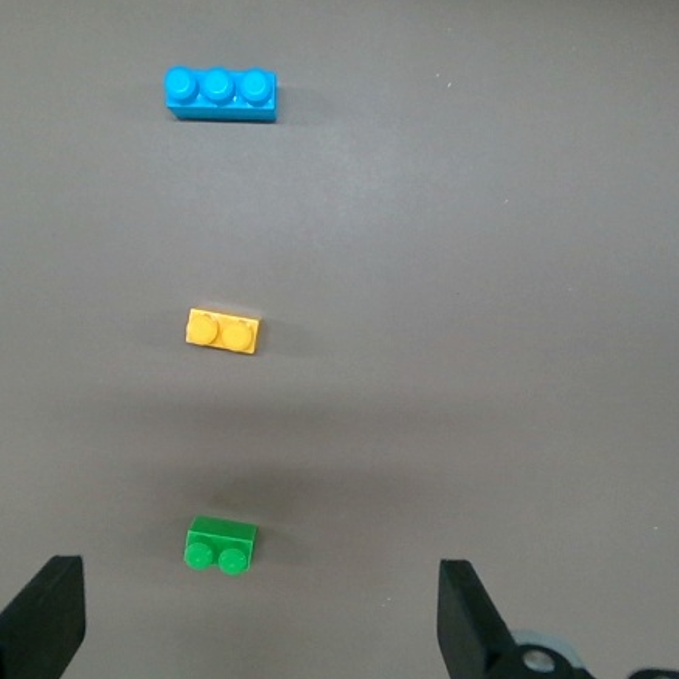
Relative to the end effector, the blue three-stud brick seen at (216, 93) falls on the left.
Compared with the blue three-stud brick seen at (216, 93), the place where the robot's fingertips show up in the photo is lower.
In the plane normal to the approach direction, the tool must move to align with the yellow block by 2.8 in to the left and 1.7 in up.
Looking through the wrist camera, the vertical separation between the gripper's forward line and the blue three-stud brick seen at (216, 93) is 9.7 in up.
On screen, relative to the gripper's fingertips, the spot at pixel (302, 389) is higher.
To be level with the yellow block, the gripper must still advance 14.7 in.
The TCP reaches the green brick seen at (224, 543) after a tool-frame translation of 2.5 in to the left, 6.3 in down and 15.3 in forward.
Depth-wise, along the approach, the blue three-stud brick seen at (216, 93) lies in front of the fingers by 14.6 in.
